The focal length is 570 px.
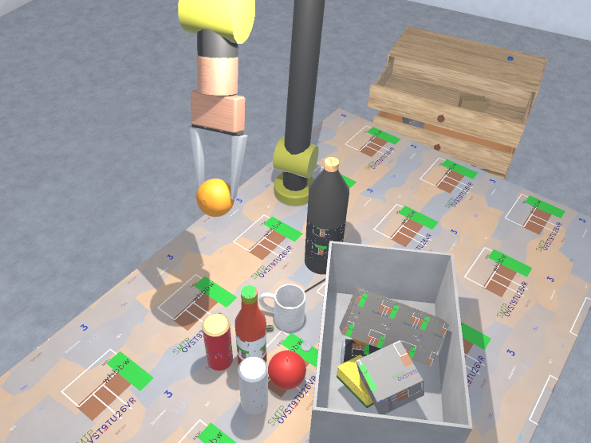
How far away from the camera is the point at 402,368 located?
3.290ft

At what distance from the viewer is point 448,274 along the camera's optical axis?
1.18 meters

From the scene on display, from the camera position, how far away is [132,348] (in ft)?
3.92

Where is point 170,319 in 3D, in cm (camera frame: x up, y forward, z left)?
(-21.6, 124.7, 27.5)

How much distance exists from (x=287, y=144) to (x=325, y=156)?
0.27 m

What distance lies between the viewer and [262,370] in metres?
1.02

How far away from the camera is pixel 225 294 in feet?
4.26

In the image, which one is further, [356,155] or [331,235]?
[356,155]

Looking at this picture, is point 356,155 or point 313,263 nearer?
point 313,263

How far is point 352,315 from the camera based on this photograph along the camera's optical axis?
1.07 m

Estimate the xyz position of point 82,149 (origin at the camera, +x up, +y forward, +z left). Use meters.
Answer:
(0.348, 2.737, 1.026)

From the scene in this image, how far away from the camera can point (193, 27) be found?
2.960 feet

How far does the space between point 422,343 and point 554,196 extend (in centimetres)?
182.1

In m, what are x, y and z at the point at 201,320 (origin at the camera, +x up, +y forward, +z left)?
(-0.218, 1.248, 0.207)

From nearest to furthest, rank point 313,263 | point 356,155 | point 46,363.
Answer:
1. point 46,363
2. point 313,263
3. point 356,155

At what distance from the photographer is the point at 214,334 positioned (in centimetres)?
106.9

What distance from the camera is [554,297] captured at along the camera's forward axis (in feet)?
4.33

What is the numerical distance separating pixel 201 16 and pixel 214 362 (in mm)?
654

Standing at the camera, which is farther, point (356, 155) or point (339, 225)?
point (356, 155)

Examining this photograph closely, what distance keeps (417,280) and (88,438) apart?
0.73 meters

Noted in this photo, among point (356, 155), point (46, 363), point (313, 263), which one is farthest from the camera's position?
point (356, 155)

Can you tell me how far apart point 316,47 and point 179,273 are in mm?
609

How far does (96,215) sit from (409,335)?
173.4cm
